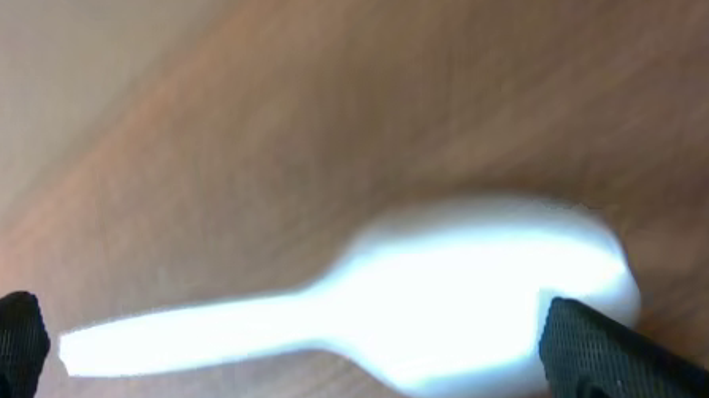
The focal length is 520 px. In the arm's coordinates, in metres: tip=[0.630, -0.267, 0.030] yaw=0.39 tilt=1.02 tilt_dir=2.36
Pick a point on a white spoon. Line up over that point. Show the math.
White spoon: pixel (427, 306)
Going straight down, the gripper lands at: (378, 338)
Offset right in the image ≈ 0.013 m
Offset up in the image ≈ 0.007 m
Image right, in the arm's axes = (cos(yaw), sin(yaw)) = (cos(0.39), sin(0.39)) = (0.925, 0.380)
Image up, in the arm's axes = (-sin(yaw), cos(yaw)) = (-0.380, 0.925)
Move = offset right × image right + offset up × image up = 0.013 × (0.925, 0.380) + 0.007 × (-0.380, 0.925) = (0.009, 0.011) m
Goal = tip + move = (0.630, -0.267) + (0.009, 0.011) = (0.639, -0.256) m
Length of the move = √(0.009² + 0.011²) = 0.014 m
Already lined up (within 0.02 m)? 0.014 < 0.02, so yes
